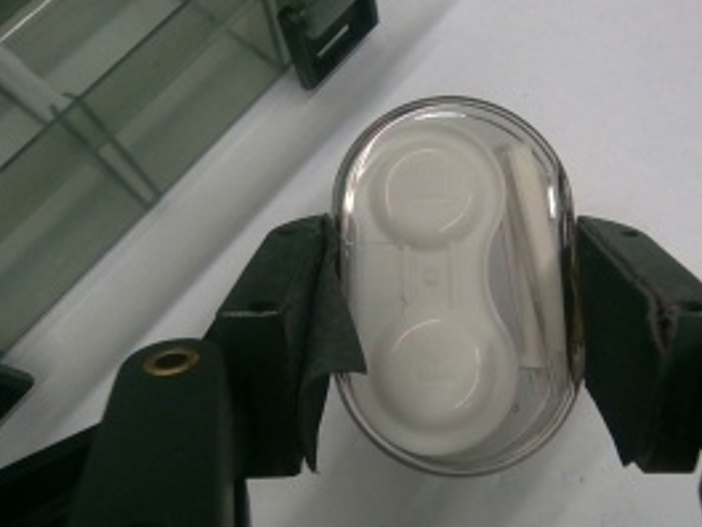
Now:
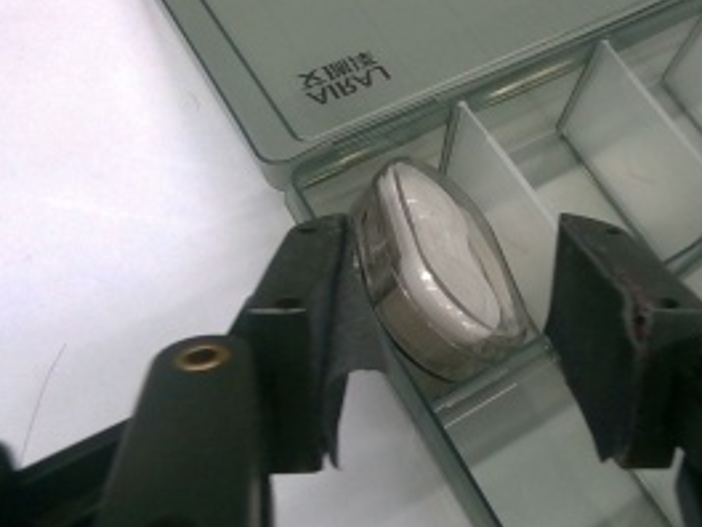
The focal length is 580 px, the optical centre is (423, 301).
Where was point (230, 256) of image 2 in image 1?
out of view
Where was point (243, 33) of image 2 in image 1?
out of view
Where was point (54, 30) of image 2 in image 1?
out of view
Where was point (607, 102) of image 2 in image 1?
out of view
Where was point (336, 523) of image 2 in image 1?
out of view
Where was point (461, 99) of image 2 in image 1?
out of view
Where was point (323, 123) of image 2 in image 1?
out of view
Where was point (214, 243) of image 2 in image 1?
out of view
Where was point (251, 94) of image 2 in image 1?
out of view
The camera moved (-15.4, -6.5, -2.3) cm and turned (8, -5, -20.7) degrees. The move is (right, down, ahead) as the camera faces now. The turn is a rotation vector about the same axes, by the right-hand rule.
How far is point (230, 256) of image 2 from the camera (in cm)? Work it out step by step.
Match in image 1: out of view, so can't triangulate
Estimated depth ≈ 17.4 cm
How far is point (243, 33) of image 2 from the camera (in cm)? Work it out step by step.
Match in image 1: out of view, so can't triangulate
Estimated depth ≈ 19.2 cm
